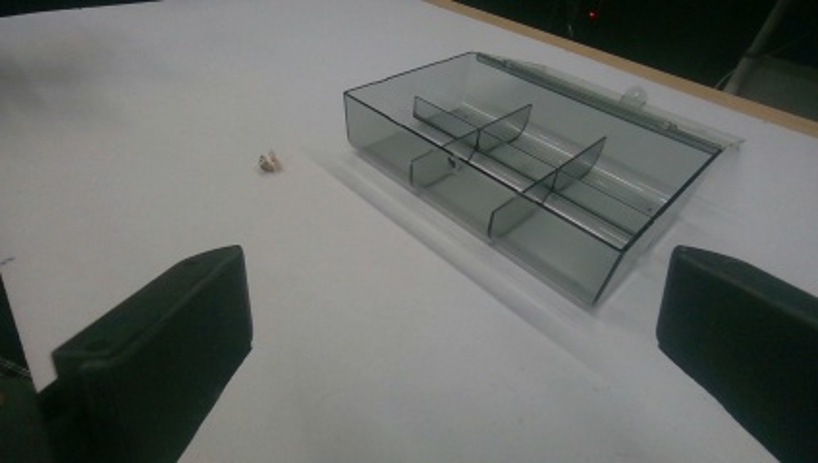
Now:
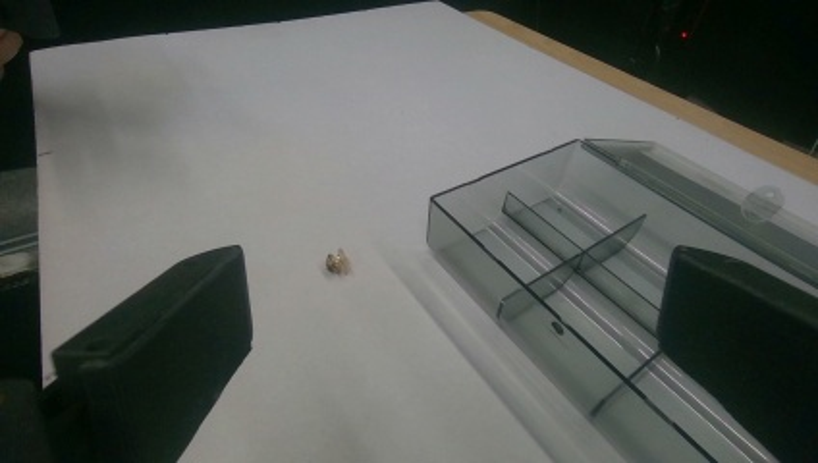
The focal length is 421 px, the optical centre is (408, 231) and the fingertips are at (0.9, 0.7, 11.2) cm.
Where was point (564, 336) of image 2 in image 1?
[461, 171]
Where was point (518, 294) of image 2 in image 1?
[427, 156]
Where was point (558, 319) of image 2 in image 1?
[453, 156]
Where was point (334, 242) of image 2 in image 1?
[264, 149]
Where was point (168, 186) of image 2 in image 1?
[103, 125]
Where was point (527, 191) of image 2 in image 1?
[435, 99]
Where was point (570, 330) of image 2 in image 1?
[466, 164]
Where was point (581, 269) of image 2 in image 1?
[482, 147]
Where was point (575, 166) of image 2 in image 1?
[474, 79]
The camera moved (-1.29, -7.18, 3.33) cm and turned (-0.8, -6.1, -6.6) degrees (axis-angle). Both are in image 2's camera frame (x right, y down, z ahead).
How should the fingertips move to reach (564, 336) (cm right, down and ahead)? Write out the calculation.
Match in image 1: (461, 171)
Lens distortion: small
Without the rotation = (461, 171) rotated by (0.8, 6.1, 6.6) degrees = (514, 173)
Disparity in y = 173 - 336 = -163 px
Pixels from centre = 173 - 231 = -58 px
Depth = (focal length * move down - pixels from centre * move ahead) / disparity = (421 * (-7.18) - (-58) * 3.33) / (-163) = (-3022.78 - (-193.14)) / (-163) = -2829.64 / (-163) = 17.4 cm
Right of the camera = (x - centre x) * depth / focal length = (564 - 408) * 17.4 / 421 = 6.4 cm
Down from the camera = (y - centre y) * depth / focal length = (336 - 231) * 17.4 / 421 = 4.3 cm
Offset = (right, down, depth) - fingertips = (6.4, 4.3, 17.4) - (0.9, 0.7, 11.2) = (5.5, 3.6, 6.2) cm
Between the fingers? no
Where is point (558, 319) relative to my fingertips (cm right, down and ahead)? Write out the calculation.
Match in image 1: (453, 156)
Lens distortion: small
Without the rotation = (453, 156) rotated by (0.8, 6.1, 6.6) degrees = (508, 157)
Disparity in y = 157 - 319 = -162 px
Pixels from centre = 157 - 231 = -74 px
Depth = (focal length * move down - pixels from centre * move ahead) / disparity = (421 * (-7.18) - (-74) * 3.33) / (-162) = (-3022.78 - (-246.42)) / (-162) = -2776.36 / (-162) = 17.1 cm
Right of the camera = (x - centre x) * depth / focal length = (558 - 408) * 17.1 / 421 = 6.1 cm
Down from the camera = (y - centre y) * depth / focal length = (319 - 231) * 17.1 / 421 = 3.6 cm
Offset = (right, down, depth) - fingertips = (6.1, 3.6, 17.1) - (0.9, 0.7, 11.2) = (5.2, 2.9, 5.9) cm
Between the fingers? no
